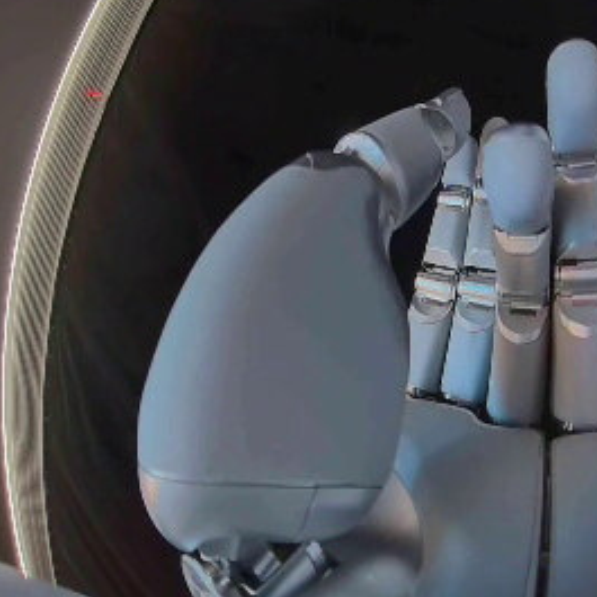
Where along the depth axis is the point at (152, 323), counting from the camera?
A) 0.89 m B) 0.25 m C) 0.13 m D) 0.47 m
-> A
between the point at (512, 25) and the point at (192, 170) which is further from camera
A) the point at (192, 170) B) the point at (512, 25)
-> A
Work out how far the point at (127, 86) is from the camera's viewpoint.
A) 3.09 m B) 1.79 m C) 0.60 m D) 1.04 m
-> D
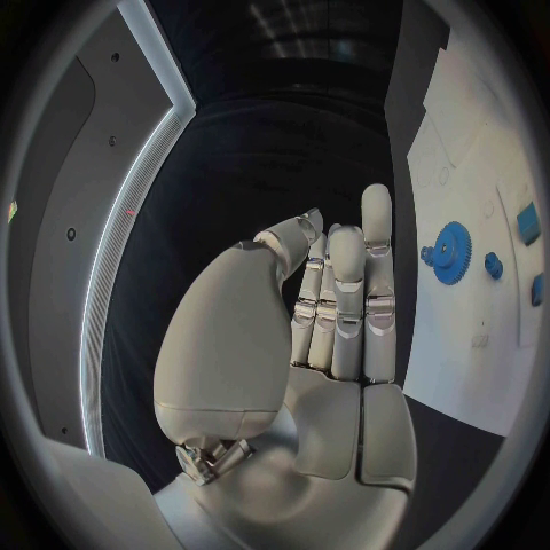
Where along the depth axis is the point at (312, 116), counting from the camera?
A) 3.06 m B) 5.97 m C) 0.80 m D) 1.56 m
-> C
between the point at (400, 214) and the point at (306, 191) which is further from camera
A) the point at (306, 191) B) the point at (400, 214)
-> A
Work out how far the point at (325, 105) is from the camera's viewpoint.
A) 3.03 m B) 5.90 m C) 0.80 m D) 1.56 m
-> C
